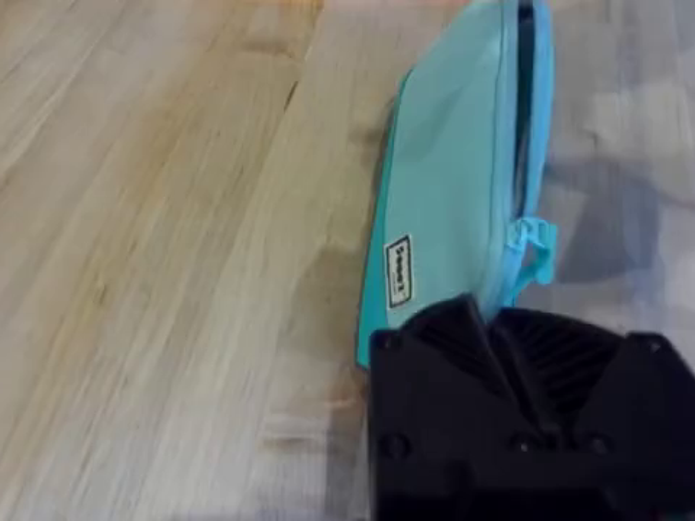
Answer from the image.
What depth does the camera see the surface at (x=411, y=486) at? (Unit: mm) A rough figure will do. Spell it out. ninety-eight millimetres
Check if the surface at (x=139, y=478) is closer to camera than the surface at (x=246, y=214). yes
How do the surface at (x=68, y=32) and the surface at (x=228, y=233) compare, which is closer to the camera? the surface at (x=228, y=233)
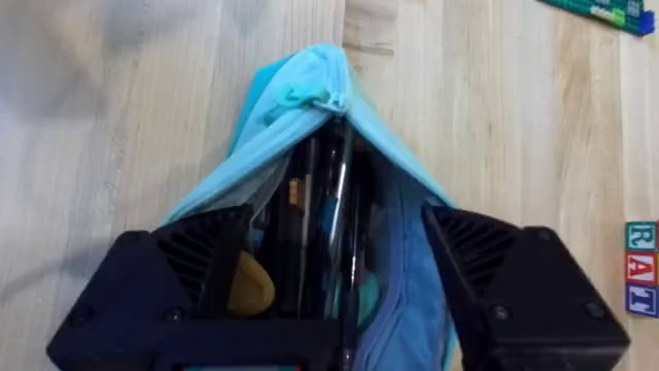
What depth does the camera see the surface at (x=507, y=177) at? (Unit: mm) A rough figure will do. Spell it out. three hundred thirty-eight millimetres
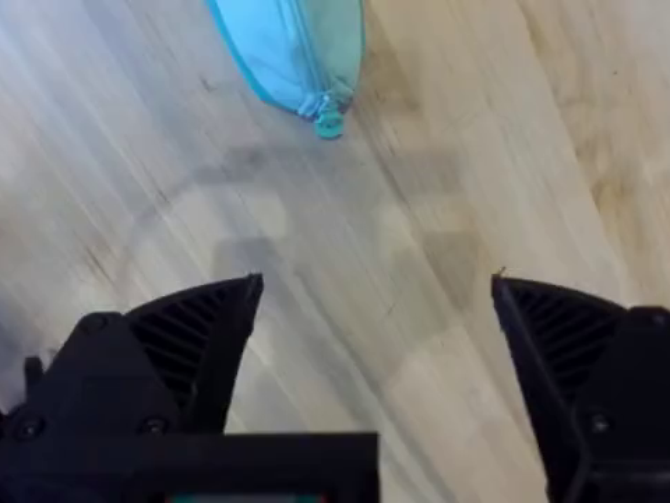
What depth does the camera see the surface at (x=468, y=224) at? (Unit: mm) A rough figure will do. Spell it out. three hundred seventy-nine millimetres
